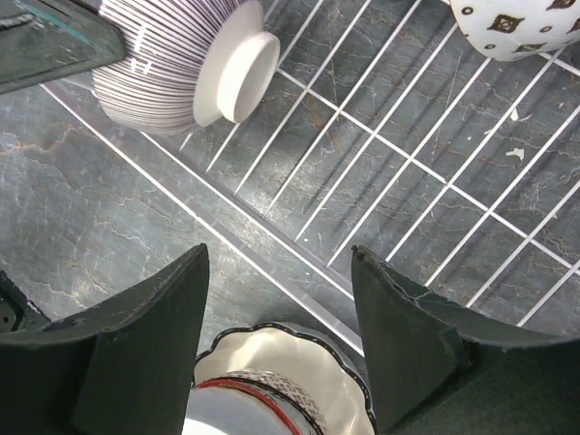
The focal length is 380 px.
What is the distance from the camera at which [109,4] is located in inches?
5.96

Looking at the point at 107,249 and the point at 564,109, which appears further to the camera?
the point at 107,249

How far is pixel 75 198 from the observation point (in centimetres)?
34.9

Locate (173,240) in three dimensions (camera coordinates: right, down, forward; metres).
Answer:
(-0.100, 0.020, 0.322)

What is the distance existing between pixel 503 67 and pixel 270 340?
239 mm

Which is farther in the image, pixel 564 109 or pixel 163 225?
pixel 163 225

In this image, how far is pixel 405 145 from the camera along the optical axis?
0.27 metres

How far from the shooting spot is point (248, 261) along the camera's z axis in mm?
305

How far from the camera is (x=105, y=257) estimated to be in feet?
1.12

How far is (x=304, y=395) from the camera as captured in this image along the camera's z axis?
0.787 ft

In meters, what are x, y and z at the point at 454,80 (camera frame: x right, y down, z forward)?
(0.112, -0.093, 0.256)

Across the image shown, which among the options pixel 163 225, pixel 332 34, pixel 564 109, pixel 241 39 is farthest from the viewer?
pixel 163 225

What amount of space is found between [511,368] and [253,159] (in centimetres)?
26.5

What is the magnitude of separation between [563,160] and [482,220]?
0.06m

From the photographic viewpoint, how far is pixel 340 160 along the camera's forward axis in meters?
0.28

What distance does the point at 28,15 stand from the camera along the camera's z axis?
14.6 cm

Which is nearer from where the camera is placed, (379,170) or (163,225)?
(379,170)

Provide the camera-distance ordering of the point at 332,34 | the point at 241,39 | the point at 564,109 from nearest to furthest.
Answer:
the point at 241,39, the point at 564,109, the point at 332,34

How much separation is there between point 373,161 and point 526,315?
14.5cm

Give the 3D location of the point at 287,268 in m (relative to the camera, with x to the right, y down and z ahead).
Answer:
(-0.002, 0.040, 0.296)

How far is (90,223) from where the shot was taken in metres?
0.34

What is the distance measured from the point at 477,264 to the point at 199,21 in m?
0.23

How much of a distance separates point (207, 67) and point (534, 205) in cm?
22.0
